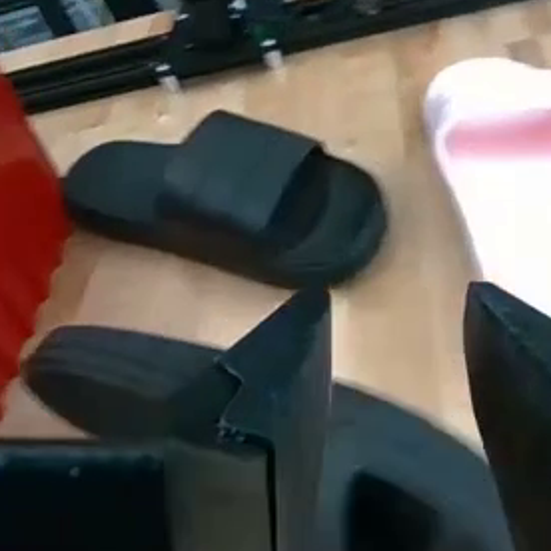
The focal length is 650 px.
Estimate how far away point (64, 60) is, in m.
0.722
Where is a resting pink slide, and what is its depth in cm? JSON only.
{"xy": [512, 120], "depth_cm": 40.4}
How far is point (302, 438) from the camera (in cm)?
8.5
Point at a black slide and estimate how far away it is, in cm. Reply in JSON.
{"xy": [240, 200], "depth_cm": 39.8}
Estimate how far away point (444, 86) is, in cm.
46.2
